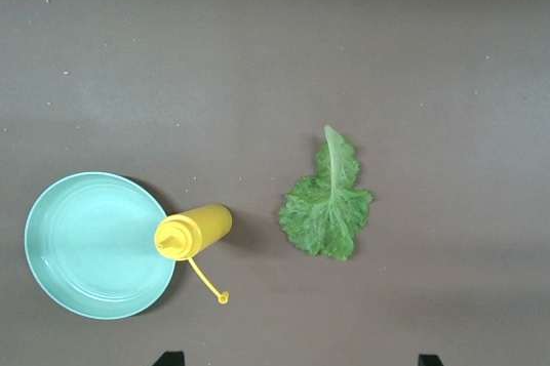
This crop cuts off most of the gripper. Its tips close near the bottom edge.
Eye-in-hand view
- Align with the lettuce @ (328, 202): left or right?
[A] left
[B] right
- B
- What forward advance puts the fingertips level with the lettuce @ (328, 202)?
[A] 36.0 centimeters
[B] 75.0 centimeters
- A
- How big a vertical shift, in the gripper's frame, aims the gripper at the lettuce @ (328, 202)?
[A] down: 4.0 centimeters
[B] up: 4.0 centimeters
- B
